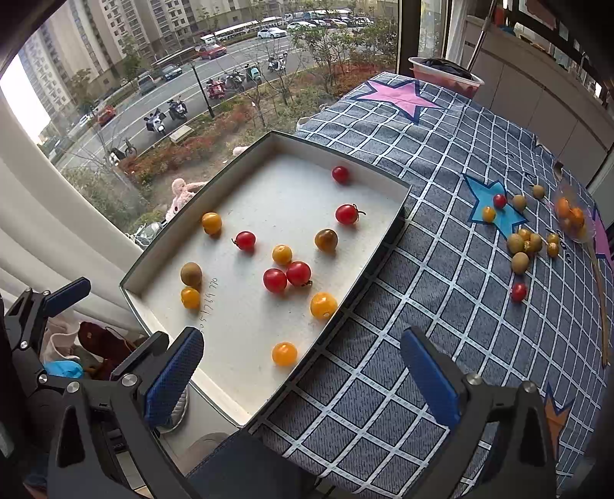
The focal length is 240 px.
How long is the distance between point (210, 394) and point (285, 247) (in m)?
0.156

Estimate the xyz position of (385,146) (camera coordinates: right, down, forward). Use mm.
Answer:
(128, -176, 312)

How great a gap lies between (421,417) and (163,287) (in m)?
0.303

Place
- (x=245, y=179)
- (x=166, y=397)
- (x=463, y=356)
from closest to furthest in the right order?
1. (x=166, y=397)
2. (x=463, y=356)
3. (x=245, y=179)

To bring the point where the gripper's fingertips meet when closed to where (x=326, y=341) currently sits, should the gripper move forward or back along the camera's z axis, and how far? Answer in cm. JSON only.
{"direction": "forward", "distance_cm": 7.6}

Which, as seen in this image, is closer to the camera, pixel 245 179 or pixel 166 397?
pixel 166 397

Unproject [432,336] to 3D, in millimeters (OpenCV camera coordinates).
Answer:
(125, 71, 192)

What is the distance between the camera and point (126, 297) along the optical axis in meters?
0.205

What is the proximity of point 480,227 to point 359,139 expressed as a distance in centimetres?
22.0

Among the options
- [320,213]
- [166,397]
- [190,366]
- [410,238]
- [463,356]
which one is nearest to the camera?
[166,397]

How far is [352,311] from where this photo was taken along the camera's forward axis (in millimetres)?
214

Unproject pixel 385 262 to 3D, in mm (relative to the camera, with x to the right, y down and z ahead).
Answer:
(86, 0, 231)

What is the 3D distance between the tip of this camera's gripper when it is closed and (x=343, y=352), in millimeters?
90

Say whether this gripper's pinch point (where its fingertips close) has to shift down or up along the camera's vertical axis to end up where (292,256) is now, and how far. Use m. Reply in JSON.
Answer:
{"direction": "up", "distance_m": 0.043}

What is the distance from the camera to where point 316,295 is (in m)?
0.207

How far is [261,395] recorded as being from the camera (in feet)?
0.608

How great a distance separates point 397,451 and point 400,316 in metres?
0.132

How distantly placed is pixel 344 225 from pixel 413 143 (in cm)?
20.9

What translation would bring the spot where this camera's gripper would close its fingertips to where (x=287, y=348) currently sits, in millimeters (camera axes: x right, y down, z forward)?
(-13, 35, 59)

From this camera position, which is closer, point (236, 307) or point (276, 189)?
point (236, 307)

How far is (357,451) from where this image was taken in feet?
0.504

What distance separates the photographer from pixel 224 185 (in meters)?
0.283

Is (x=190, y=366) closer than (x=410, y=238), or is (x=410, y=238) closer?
(x=190, y=366)

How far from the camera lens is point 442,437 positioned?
146 millimetres

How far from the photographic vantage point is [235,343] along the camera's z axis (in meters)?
0.207

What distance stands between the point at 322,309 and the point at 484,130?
0.511m

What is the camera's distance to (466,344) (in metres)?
0.182
